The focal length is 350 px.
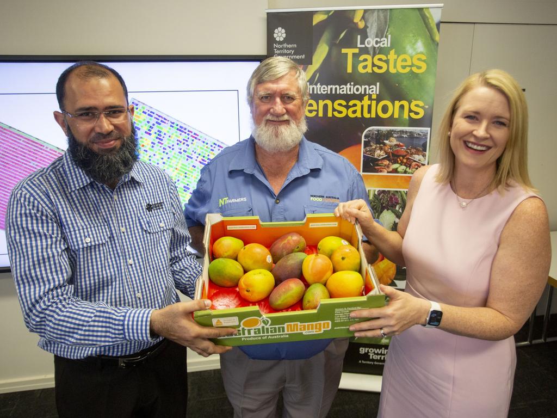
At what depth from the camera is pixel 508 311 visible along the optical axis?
51.3 inches

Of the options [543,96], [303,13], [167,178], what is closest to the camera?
[167,178]

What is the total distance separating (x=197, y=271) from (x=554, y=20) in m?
3.41

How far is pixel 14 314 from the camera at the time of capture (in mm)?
2848

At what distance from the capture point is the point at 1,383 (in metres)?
2.97

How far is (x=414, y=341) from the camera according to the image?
1.57 metres

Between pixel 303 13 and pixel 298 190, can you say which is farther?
pixel 303 13

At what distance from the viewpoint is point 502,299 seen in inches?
51.2

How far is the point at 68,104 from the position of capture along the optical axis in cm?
142

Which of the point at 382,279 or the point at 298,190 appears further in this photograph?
the point at 382,279

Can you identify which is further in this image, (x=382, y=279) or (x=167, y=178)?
(x=382, y=279)

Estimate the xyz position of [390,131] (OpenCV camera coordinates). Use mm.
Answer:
(852, -588, 2648)

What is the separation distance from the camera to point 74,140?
146cm

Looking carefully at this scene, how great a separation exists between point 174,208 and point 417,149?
1.88m

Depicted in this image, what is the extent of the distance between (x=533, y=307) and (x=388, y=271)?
1.51 m

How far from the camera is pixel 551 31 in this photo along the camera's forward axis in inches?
113

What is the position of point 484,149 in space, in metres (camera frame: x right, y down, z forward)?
(0.78, -0.23, 1.33)

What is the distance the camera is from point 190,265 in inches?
71.2

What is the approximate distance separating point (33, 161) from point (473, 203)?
2833 millimetres

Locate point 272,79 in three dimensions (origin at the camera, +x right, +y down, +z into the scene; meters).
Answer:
(-0.03, -0.67, 1.79)

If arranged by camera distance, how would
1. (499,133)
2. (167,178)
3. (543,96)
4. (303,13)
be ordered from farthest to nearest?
(543,96), (303,13), (167,178), (499,133)

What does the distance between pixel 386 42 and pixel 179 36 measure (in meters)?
1.48

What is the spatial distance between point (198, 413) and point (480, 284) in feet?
7.53
